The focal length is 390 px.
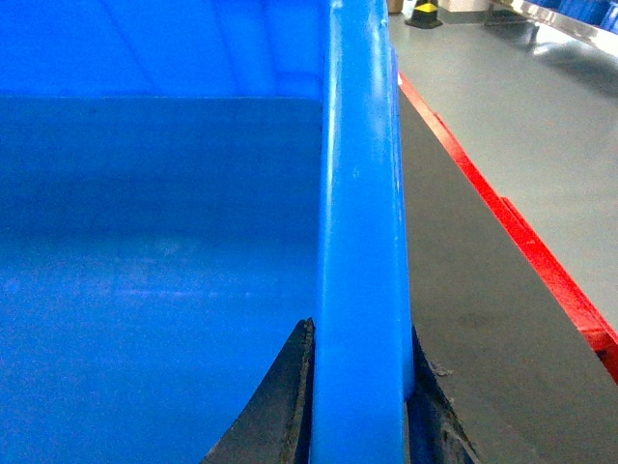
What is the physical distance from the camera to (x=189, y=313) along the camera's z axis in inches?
8.96

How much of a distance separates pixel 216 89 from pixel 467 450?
25.1 cm

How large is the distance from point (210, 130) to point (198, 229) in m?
0.07

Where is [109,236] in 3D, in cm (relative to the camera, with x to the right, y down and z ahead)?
(-13.7, -0.2, 25.5)

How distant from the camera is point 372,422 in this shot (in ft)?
0.22

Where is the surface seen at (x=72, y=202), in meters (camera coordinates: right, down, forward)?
(-0.166, -0.026, 0.262)

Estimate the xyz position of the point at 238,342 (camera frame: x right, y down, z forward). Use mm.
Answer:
(-43, 58, 218)

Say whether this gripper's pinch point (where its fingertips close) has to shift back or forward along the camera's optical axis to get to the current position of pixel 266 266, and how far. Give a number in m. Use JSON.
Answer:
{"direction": "forward", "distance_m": 0.139}

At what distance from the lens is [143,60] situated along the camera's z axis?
23.7 centimetres

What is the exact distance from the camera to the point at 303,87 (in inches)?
9.59

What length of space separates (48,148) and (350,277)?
0.28 m

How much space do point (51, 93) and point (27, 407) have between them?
0.20m

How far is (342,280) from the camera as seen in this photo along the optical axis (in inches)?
2.92

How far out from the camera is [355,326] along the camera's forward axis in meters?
0.07

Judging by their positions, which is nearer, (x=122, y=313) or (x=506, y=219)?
(x=122, y=313)

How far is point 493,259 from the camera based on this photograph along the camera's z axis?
465 millimetres

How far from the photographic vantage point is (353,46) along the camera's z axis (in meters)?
0.10

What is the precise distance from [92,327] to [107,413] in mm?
51

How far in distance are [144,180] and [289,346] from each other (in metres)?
0.22

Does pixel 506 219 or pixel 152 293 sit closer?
pixel 152 293

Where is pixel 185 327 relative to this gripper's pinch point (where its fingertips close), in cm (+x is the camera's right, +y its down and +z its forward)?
(-8.5, 2.8, 12.3)

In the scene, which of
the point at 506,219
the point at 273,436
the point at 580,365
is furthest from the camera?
the point at 506,219

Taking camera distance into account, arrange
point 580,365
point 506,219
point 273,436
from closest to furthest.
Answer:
1. point 273,436
2. point 580,365
3. point 506,219

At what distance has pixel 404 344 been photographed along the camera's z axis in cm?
7.2

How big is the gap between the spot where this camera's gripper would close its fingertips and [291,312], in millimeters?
126

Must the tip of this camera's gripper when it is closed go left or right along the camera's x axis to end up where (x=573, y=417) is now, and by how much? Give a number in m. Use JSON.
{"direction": "right", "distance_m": 0.212}

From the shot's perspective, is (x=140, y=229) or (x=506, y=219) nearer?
(x=140, y=229)
